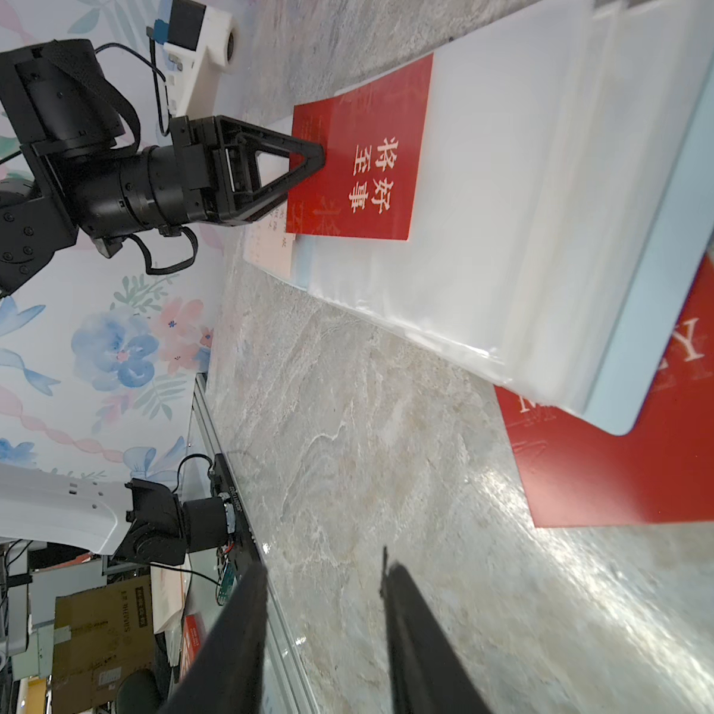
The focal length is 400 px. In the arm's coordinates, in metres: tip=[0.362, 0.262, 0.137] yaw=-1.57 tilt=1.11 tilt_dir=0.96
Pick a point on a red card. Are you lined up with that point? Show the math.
Red card: pixel (712, 459)
Going straight down, the gripper lands at: (602, 508)
Error right in the picture ≈ 0.035 m
Error up in the picture ≈ 0.023 m
Picture right, in the arm's axes = (cos(yaw), sin(yaw)) = (cos(-1.57), sin(-1.57)) = (0.001, -1.000)
Picture up, in the arm's axes = (-sin(yaw), cos(yaw)) = (1.000, 0.001)
Move = error right * picture right + error up * picture up = 0.035 * (0.001, -1.000) + 0.023 * (1.000, 0.001) = (0.023, -0.035) m
New position = tip + move = (0.362, 0.262) + (0.023, -0.035) = (0.385, 0.227) m
Length of the move = sqrt(0.023^2 + (-0.035)^2) = 0.042 m
Lined up (within 0.02 m)? 0.042 >= 0.02, so no
